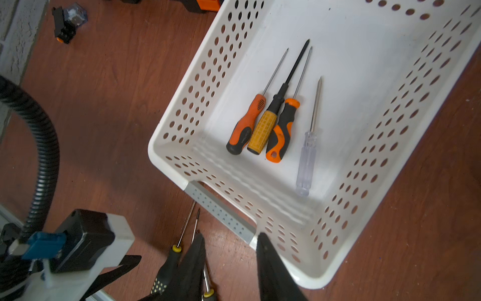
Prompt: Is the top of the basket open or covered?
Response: The top of the basket is open.

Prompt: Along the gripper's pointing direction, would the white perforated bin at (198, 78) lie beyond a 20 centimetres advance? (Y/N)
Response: N

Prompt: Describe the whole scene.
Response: A white basket with perforated sides sits on a reddish-brown wood surface, with four screwdrivers grouped inside it. More tools with dark handles lie outside the basket near the bottom of the photo, next to the dark gripper fingers. A black ribbed hose and a black, white and blue device are on the left.

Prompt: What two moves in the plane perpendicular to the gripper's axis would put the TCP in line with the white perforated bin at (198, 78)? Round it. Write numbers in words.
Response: four centimetres to the left, seven centimetres up

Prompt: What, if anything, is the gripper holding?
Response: Nothing

